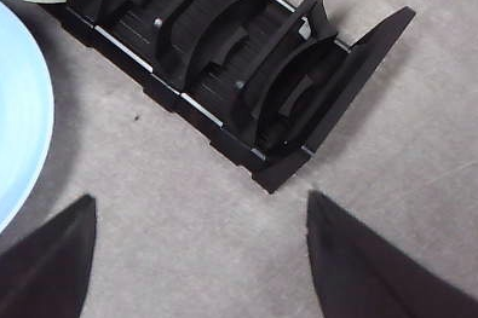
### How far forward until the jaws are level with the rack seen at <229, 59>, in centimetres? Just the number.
24.4

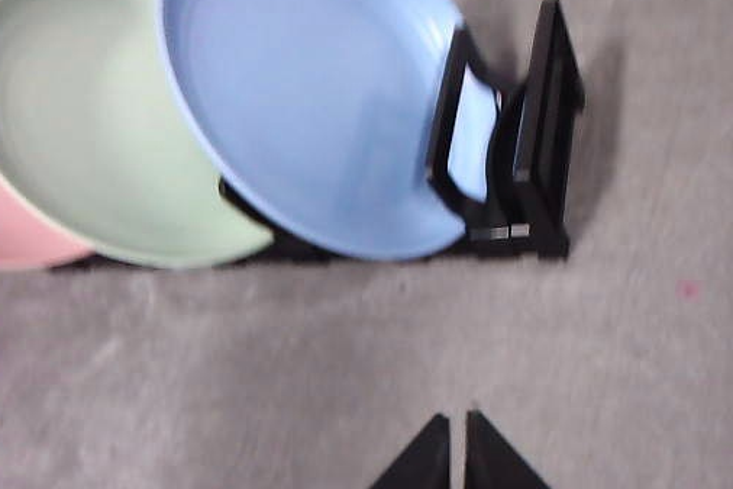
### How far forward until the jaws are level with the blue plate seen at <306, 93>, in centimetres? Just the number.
24.9

